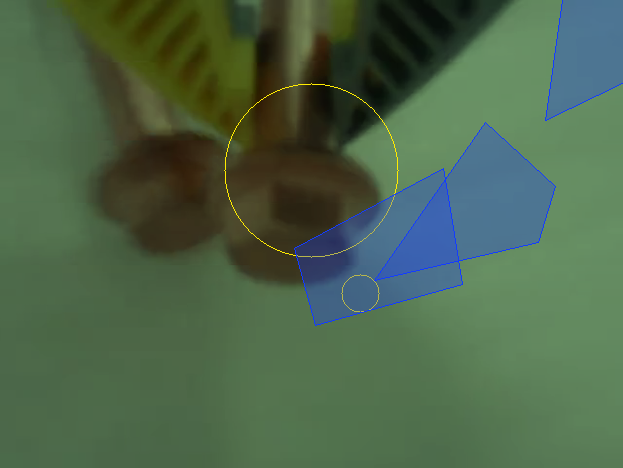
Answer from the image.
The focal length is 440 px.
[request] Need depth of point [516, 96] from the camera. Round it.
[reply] It's about 12 cm away.
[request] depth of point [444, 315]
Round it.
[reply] I'd say 14 cm.
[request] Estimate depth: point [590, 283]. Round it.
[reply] 14 cm from the camera.
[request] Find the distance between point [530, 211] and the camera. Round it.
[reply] It's 13 cm away.
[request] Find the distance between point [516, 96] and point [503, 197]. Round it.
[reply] Around 3 cm, point to point.
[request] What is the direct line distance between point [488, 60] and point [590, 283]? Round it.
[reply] The distance is about 8 cm.
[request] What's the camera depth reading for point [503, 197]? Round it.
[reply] Somewhere near 13 cm.
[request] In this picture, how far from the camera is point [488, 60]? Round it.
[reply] About 12 cm from the camera.
